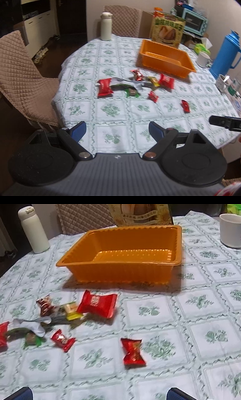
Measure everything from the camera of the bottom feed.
Please report the distance between the lens and the spot at pixel x=149, y=237. Report lengths in m. No need to be exact.
Answer: ~0.56 meters
Now determine: the lone candy located at x=132, y=352 or the spot at pixel x=200, y=229, which is farther from the camera?
Answer: The spot at pixel x=200, y=229
What's the distance to the spot at pixel x=124, y=207 from the camera position (m)? No need to be exact.
Answer: ~0.61 meters
Find the distance between the spot at pixel x=85, y=294 and the camera. Report lengths in m. No need to be exact.
Answer: ~0.39 meters
